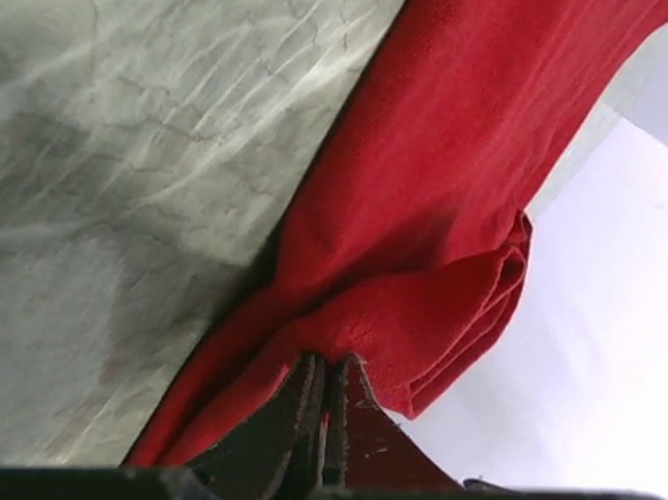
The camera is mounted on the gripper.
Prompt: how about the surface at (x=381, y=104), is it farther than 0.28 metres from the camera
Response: no

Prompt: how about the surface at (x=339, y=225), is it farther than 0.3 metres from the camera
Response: no

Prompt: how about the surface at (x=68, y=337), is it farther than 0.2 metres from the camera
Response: no

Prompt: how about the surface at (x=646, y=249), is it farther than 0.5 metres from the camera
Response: yes

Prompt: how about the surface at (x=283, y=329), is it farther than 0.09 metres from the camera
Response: yes

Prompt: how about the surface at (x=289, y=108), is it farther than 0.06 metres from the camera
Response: yes

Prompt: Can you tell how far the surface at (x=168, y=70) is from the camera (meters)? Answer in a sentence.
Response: Its depth is about 0.089 metres.

